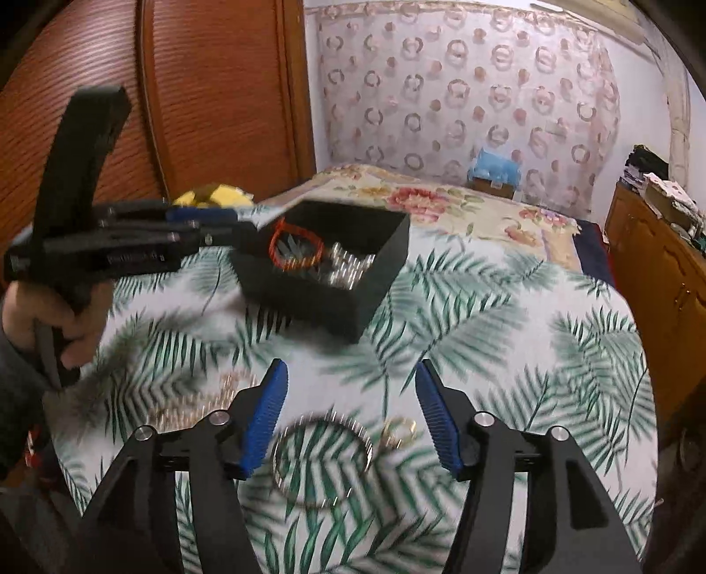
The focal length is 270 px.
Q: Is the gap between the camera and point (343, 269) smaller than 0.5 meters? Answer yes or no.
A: Yes.
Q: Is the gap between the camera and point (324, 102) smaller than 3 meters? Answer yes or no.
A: Yes.
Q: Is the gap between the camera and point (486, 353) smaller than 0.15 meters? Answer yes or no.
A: No.
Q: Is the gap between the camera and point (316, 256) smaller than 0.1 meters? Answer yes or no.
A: No.
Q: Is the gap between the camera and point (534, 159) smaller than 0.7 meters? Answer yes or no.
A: No.
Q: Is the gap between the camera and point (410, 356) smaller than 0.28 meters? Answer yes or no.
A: Yes.
